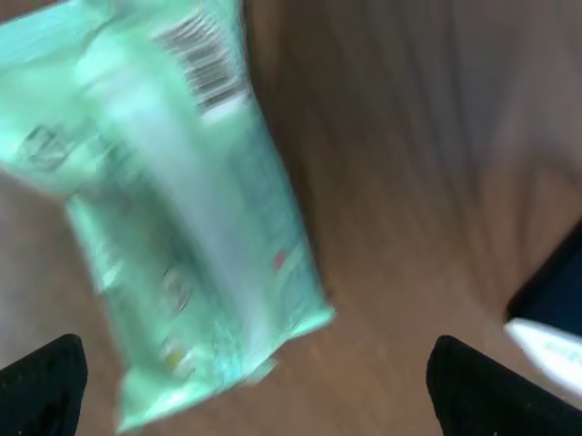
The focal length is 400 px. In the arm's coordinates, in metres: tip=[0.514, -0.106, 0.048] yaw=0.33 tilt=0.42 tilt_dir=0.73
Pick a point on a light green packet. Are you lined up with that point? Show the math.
Light green packet: pixel (96, 98)
Spot straight below the gripper: (205, 286)
Offset right in the image ~ -0.028 m
Offset up in the image ~ 0.059 m
Image right, in the arm's axes = (cos(yaw), sin(yaw)) = (cos(0.33), sin(0.33)) = (0.946, 0.324)
Image up, in the arm's axes = (-sin(yaw), cos(yaw)) = (-0.324, 0.946)
Move = offset right * image right + offset up * image up = -0.028 * (0.946, 0.324) + 0.059 * (-0.324, 0.946) = (-0.046, 0.047) m
Goal = tip + move = (0.514, -0.106) + (-0.046, 0.047) = (0.468, -0.059) m
Distance to move = sqrt((-0.046)**2 + 0.047**2) = 0.066 m
Lined up (within 0.02 m)? 0.066 >= 0.02, so no
